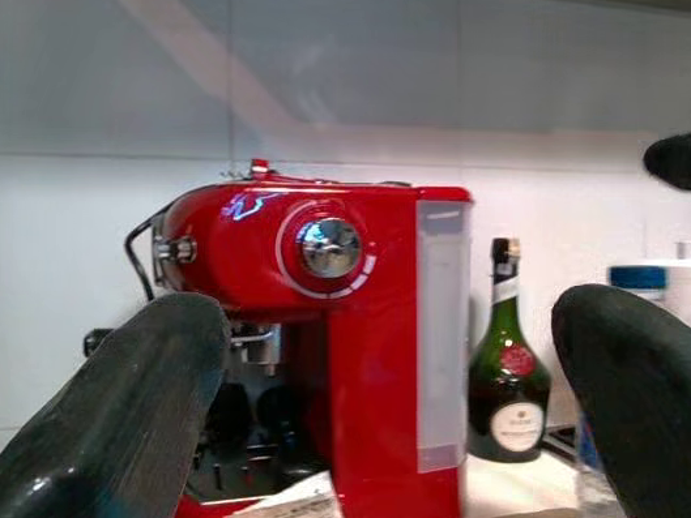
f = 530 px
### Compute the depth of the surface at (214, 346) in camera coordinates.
0.088 m

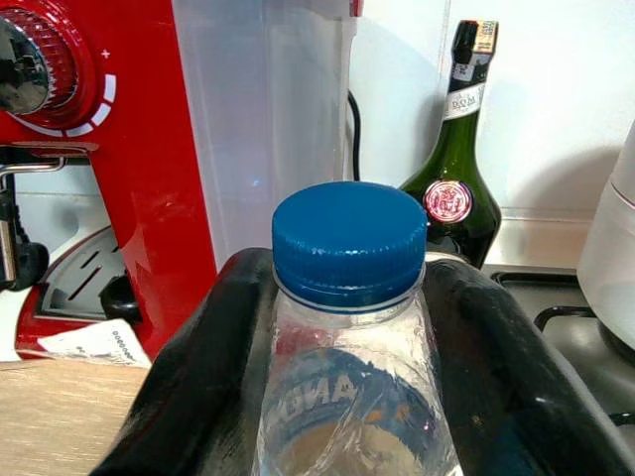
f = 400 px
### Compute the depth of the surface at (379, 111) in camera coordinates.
0.409 m

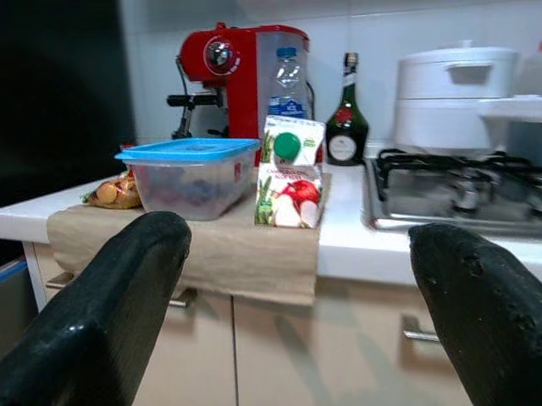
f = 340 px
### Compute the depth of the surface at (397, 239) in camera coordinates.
0.333 m

